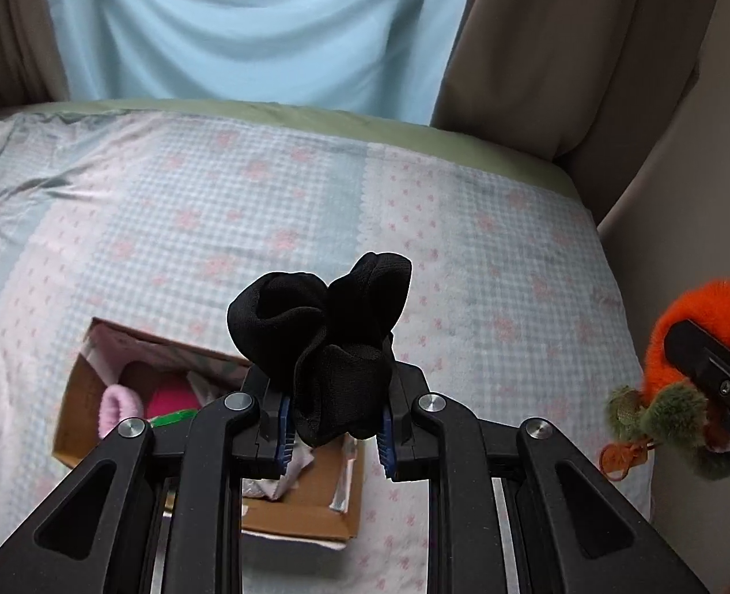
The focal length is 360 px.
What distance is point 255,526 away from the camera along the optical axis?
0.858ft

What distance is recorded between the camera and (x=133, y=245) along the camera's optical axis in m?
0.477

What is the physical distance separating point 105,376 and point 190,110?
1.995 feet

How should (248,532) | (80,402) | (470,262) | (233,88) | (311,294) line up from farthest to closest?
(233,88) > (470,262) > (80,402) > (248,532) > (311,294)

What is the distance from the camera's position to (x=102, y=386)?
33.2 cm

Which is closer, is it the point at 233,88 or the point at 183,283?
the point at 183,283

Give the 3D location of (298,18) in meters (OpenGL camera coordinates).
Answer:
(-0.158, 0.703, -0.689)

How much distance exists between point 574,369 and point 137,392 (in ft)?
2.066

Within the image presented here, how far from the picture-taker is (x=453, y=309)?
0.522 m

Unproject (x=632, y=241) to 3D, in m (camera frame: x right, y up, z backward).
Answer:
(0.703, 0.112, -0.725)

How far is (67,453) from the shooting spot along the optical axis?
0.833ft

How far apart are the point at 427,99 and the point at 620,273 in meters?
0.724

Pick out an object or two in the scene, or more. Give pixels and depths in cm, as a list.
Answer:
- pink sock roll (120, 409): 32.3 cm
- open cardboard box (301, 519): 30.2 cm
- blue checked quilt (278, 216): 55.1 cm
- bunched black sock (330, 337): 8.9 cm

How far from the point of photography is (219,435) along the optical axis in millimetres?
68

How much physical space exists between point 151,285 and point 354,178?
0.392 m

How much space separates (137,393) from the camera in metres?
0.370

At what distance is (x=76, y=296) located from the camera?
1.357ft

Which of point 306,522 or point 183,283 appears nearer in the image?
point 306,522
